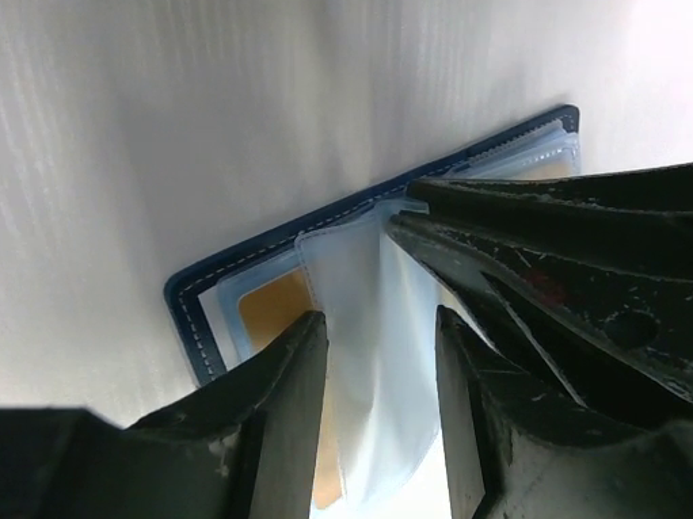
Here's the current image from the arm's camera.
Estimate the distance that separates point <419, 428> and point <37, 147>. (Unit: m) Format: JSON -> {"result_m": 0.161}
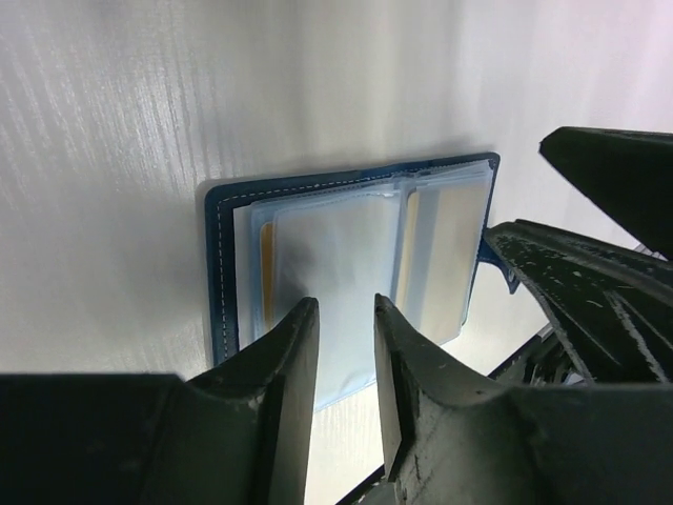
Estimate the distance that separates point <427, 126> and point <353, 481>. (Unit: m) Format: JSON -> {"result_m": 0.207}
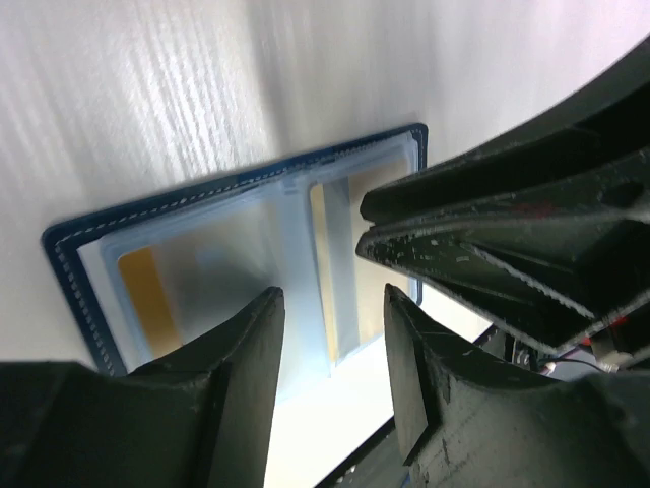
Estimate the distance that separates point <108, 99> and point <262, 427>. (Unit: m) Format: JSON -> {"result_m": 0.097}
